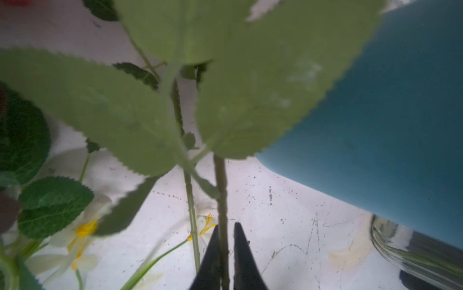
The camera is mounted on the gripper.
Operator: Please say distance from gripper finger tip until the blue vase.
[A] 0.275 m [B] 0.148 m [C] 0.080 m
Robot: C
